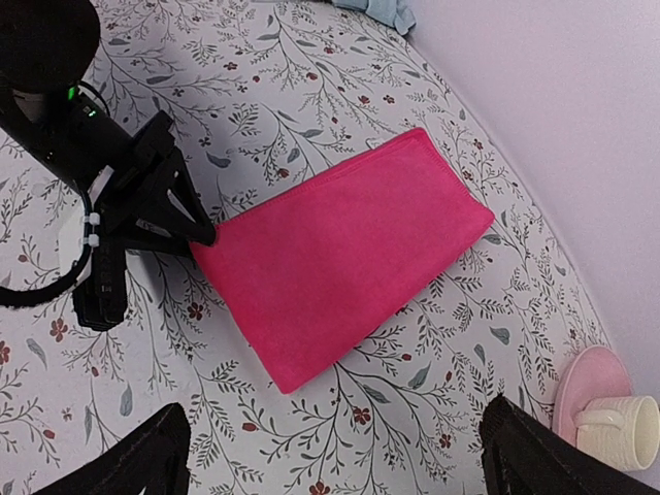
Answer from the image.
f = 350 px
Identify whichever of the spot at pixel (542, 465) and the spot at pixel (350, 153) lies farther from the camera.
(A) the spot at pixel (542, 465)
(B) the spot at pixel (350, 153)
B
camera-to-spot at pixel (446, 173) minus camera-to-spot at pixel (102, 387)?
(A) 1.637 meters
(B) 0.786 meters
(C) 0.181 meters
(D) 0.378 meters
C
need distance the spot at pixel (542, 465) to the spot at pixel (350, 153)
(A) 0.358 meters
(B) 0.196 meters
A
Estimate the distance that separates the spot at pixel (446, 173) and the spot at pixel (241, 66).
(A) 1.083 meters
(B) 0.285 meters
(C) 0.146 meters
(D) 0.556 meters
B
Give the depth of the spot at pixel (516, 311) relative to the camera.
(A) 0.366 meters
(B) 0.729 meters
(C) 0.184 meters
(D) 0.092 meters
A
